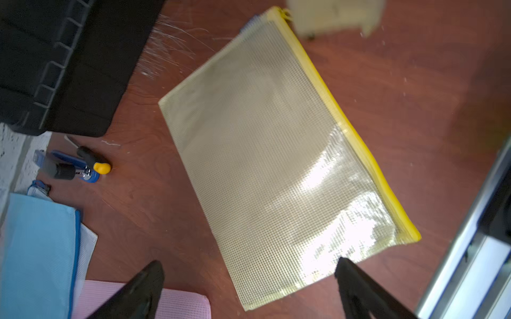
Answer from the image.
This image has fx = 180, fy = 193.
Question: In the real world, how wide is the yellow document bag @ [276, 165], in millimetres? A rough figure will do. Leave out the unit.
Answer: 249

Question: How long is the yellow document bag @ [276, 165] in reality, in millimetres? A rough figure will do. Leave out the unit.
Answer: 353

